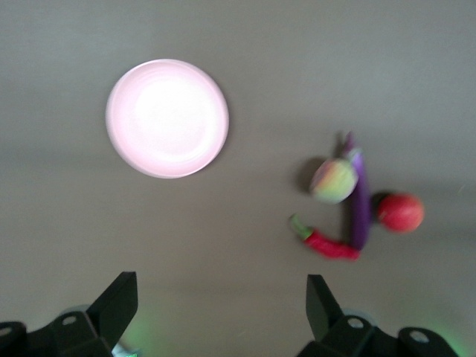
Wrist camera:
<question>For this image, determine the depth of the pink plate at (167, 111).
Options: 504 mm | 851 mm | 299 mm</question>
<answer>504 mm</answer>
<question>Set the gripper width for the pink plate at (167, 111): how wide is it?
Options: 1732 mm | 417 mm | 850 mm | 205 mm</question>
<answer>205 mm</answer>
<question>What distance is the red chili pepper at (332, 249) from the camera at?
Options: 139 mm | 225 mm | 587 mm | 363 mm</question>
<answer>587 mm</answer>
